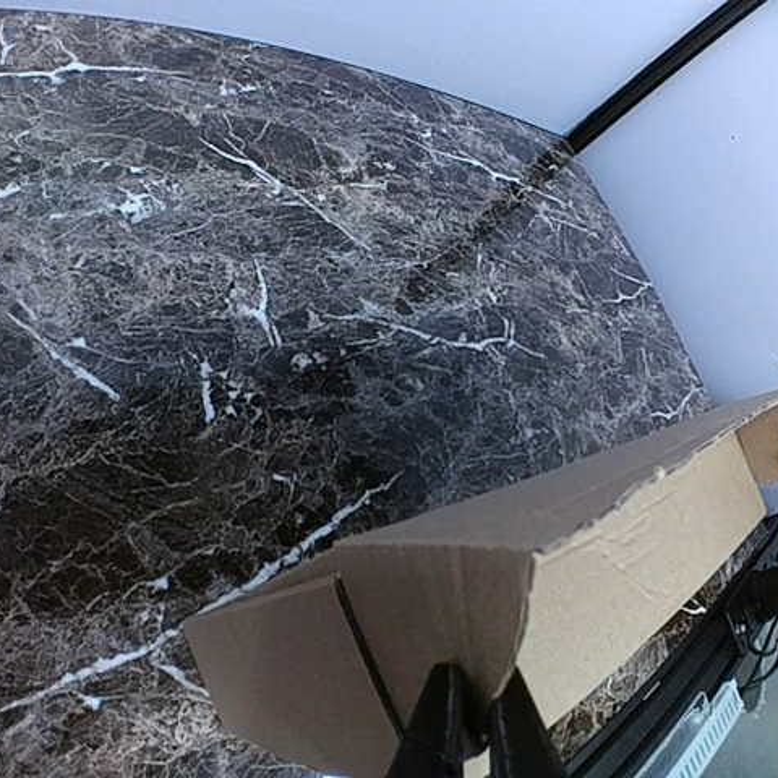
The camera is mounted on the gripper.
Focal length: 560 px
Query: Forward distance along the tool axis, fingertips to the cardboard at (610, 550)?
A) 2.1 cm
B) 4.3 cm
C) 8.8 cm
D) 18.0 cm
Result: C) 8.8 cm
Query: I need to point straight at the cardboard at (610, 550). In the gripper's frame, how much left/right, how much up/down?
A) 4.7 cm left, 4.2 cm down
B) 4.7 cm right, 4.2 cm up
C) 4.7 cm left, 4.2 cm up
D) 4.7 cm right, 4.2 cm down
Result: D) 4.7 cm right, 4.2 cm down
